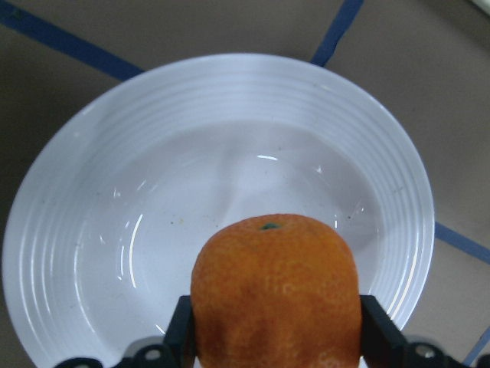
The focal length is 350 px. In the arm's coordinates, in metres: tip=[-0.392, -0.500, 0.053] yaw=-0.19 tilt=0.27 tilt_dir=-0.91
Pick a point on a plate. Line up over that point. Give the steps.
Plate: at (204, 143)
Where the gripper would land: (247, 250)
Gap right in the image ~ -0.025 m
Gap up in the image ~ 0.072 m
Image right, in the arm's axes = (cos(yaw), sin(yaw)) = (cos(-0.19), sin(-0.19)) = (0.982, -0.189)
Image up, in the arm's axes = (-sin(yaw), cos(yaw)) = (0.189, 0.982)
Move = gap right * image right + gap up * image up = -0.025 * (0.982, -0.189) + 0.072 * (0.189, 0.982) = (-0.011, 0.075) m
Goal = tip + move = (-0.392, -0.500) + (-0.011, 0.075) = (-0.403, -0.425) m
Length of the move = sqrt((-0.011)**2 + 0.075**2) = 0.076 m
Lined up to begin with (within 0.02 m)? 0.076 >= 0.02, so no
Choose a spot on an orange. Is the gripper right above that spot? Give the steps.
Orange: at (276, 302)
Where the gripper would land: (247, 250)
Gap right in the image ~ -0.007 m, ignoring height (the point only appears right of the landing spot because of the viewpoint)
Gap up in the image ~ 0.024 m, ignoring height (the point only appears below the landing spot because of the viewpoint)
Image right, in the arm's axes = (cos(yaw), sin(yaw)) = (cos(-0.19), sin(-0.19)) = (0.982, -0.189)
Image up, in the arm's axes = (-sin(yaw), cos(yaw)) = (0.189, 0.982)
Move = gap right * image right + gap up * image up = -0.007 * (0.982, -0.189) + 0.024 * (0.189, 0.982) = (-0.002, 0.025) m
Goal = tip + move = (-0.392, -0.500) + (-0.002, 0.025) = (-0.394, -0.475) m
Length of the move = sqrt((-0.002)**2 + 0.025**2) = 0.025 m
Lined up (within 0.02 m)? 0.025 >= 0.02, so no
